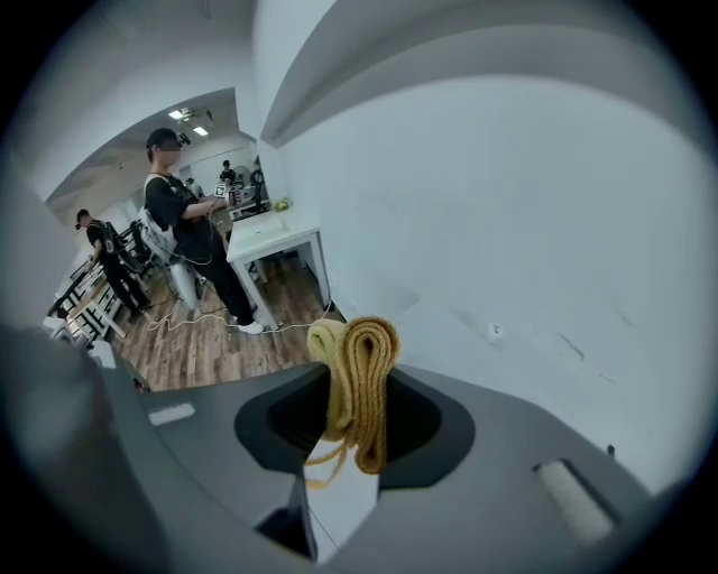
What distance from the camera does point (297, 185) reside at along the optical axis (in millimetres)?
1188

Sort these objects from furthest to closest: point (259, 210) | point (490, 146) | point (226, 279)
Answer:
point (259, 210) > point (226, 279) > point (490, 146)

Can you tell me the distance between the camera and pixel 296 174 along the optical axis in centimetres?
111.6

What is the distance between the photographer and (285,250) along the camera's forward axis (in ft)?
7.476

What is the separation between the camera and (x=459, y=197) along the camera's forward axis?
10.86 inches

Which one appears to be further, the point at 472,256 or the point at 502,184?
the point at 472,256

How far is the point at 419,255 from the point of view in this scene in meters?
0.425

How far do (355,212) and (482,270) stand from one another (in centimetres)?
49.6

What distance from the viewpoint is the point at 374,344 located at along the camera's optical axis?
0.271 ft

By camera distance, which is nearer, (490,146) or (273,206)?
(490,146)

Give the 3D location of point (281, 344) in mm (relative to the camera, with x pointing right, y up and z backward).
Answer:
(-659, -524, -1308)

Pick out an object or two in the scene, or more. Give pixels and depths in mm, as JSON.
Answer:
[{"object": "white desk", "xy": [276, 238], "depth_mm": 1026}, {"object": "cloth", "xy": [362, 377], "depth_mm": 81}]

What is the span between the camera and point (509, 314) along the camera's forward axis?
0.259 meters

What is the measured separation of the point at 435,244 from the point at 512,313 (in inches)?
8.50

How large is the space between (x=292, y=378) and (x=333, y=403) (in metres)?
0.031

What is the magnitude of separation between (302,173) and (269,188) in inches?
39.25

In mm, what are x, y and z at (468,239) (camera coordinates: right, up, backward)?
(214, 85, -293)

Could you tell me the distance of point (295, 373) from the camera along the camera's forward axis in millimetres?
77
